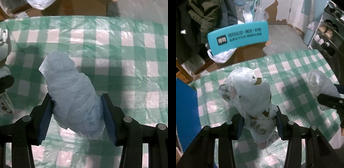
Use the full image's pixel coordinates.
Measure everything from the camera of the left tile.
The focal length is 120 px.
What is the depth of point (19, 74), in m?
0.268
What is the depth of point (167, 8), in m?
0.720
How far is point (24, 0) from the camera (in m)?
0.706
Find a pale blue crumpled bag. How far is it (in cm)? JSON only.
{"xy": [72, 92], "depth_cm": 9.6}
